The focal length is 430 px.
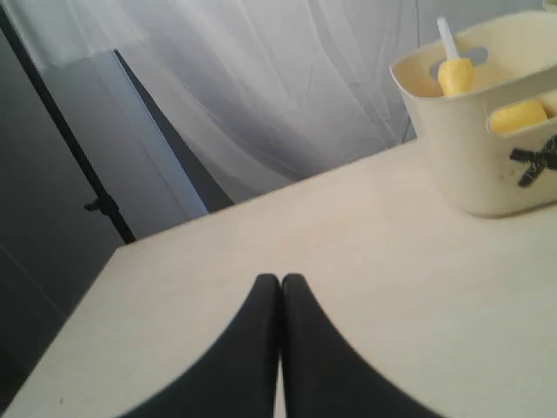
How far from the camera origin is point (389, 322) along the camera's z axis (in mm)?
374

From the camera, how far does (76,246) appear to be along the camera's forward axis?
3.695 ft

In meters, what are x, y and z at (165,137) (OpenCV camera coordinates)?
(-0.264, -0.124, 1.016)

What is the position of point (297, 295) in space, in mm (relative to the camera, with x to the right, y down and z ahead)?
(5, 25, 101)

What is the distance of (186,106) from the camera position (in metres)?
0.911

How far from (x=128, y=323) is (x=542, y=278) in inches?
18.06

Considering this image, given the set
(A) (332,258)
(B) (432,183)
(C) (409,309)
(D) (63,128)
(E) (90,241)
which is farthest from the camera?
(E) (90,241)

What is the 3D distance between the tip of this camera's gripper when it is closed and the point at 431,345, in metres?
0.263

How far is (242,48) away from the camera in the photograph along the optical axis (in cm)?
79.4

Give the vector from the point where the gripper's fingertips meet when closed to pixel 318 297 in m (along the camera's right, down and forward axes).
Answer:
(0.040, 0.079, 0.322)

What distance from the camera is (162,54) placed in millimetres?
844

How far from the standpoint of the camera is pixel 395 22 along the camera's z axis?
734 mm

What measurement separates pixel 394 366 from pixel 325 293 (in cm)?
11.9

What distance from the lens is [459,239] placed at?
43.2 cm

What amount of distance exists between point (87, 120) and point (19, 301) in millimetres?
606

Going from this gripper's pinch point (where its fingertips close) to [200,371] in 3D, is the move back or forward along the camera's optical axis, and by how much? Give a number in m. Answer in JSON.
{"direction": "back", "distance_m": 0.048}

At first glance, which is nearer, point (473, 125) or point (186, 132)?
point (473, 125)

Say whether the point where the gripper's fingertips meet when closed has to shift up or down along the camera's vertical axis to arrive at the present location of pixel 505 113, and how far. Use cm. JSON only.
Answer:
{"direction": "up", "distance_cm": 11.8}

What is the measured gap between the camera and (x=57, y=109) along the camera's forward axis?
0.808 metres

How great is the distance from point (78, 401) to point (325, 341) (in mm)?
473

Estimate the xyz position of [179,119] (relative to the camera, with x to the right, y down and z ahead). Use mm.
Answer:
(-213, -152, 936)

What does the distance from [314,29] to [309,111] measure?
154 millimetres

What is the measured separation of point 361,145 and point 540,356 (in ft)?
1.984

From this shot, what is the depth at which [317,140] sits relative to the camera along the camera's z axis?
2.884 feet

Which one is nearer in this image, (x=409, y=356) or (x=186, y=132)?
(x=409, y=356)

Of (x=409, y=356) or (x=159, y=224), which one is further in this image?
(x=159, y=224)

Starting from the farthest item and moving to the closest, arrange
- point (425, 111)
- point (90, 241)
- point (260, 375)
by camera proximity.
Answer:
point (90, 241) > point (425, 111) > point (260, 375)
